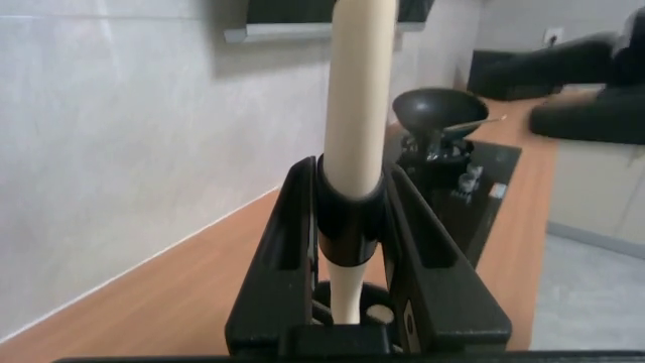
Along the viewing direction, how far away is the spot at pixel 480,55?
1.668m
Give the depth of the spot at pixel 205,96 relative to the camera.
0.652m
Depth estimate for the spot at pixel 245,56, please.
0.690m
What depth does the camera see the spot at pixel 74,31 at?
0.450m
